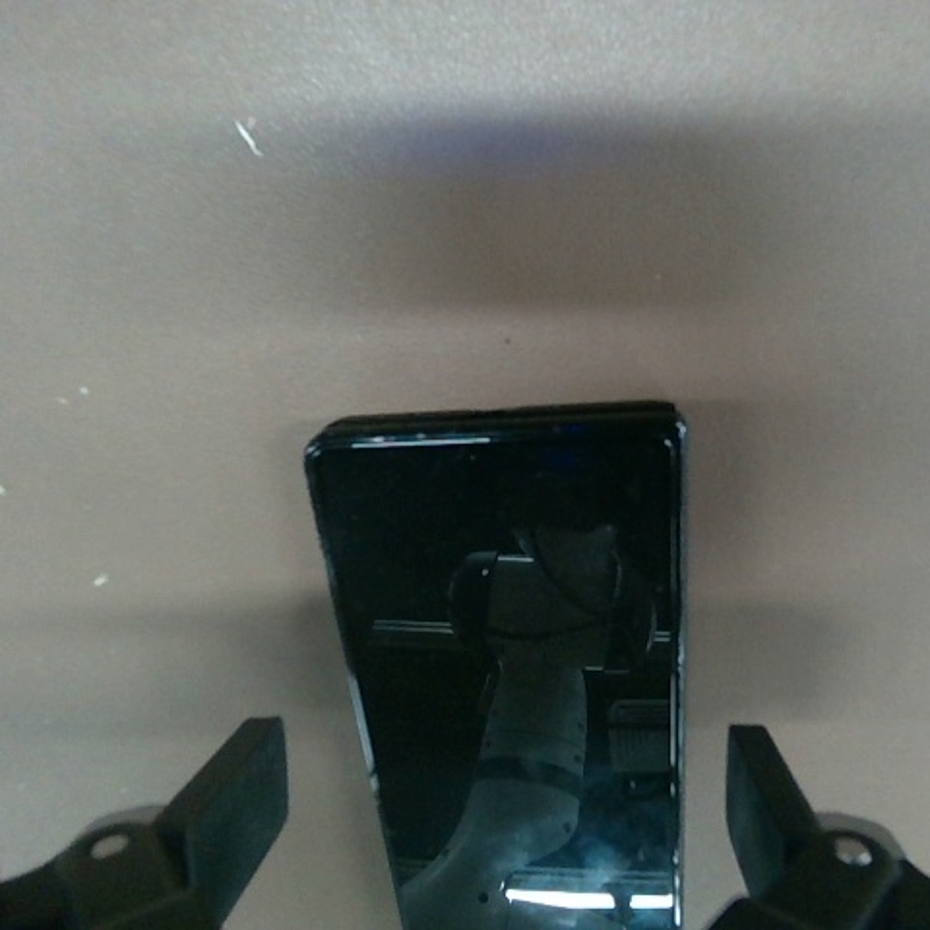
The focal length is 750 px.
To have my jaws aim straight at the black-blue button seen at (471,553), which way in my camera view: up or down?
not found
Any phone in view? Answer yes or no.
yes
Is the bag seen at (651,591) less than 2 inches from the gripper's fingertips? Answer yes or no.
can't see any bag
